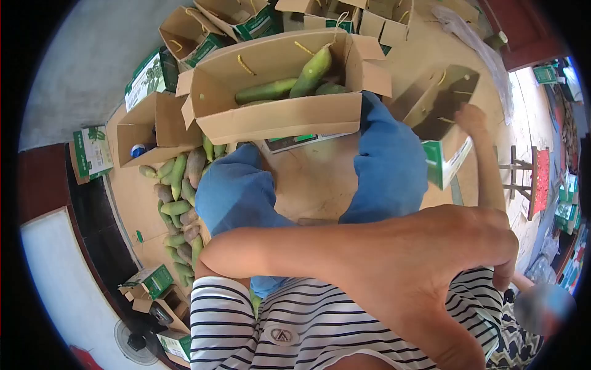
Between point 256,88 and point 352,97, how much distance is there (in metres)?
0.34

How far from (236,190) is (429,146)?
0.44m

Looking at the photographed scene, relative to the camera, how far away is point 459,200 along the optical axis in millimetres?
656

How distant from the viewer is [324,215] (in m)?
0.73

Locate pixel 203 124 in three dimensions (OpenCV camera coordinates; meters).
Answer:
(-0.225, -0.124, 0.358)

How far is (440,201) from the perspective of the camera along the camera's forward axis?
0.67 meters

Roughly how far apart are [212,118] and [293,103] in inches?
6.86

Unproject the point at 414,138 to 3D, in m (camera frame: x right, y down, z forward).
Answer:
(0.178, -0.069, 0.270)

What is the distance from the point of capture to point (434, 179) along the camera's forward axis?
1.669 feet

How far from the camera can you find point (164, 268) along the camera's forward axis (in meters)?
0.89

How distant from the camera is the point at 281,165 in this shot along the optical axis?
714mm

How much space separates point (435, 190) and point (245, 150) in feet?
2.41

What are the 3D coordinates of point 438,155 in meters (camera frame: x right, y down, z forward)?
(0.345, -0.067, 0.403)

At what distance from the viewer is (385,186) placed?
0.26 metres

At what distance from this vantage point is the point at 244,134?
397 mm

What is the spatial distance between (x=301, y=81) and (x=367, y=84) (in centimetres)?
19.0

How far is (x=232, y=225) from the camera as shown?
0.27 m
